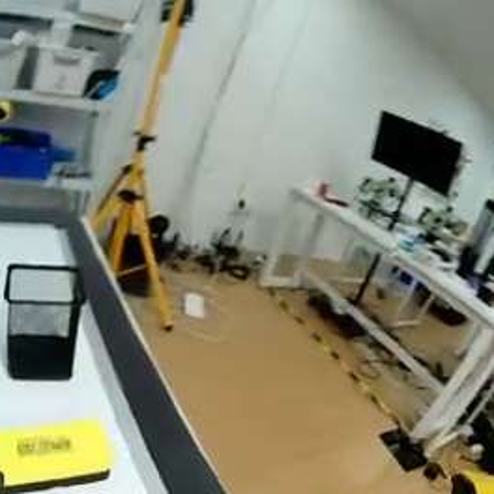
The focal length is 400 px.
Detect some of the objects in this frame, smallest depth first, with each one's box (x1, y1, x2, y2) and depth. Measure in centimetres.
- black mesh pen holder: [4, 264, 84, 380]; 32.8 cm
- white storage bin: [32, 45, 97, 97]; 141.3 cm
- black monitor: [372, 112, 462, 196]; 205.6 cm

